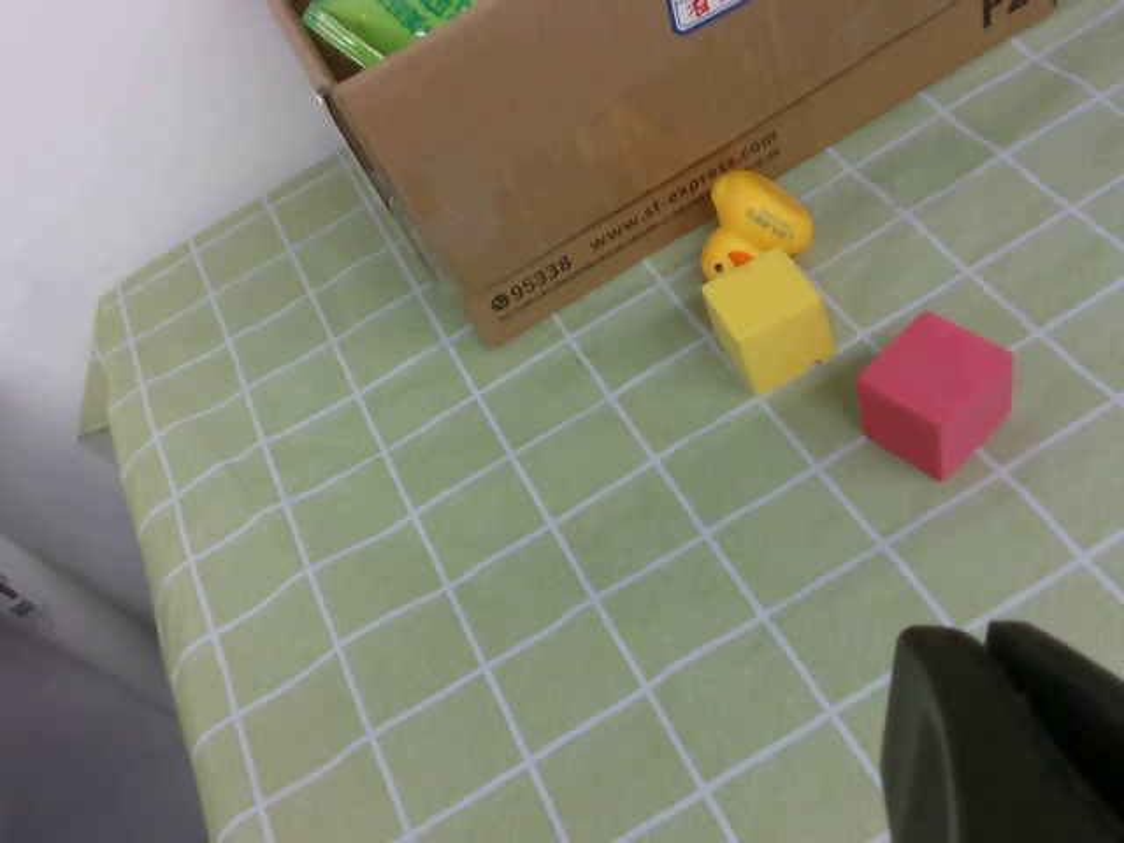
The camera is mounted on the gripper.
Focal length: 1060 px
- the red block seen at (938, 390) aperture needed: 5 cm
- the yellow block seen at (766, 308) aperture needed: 4 cm
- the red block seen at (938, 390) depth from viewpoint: 37 cm
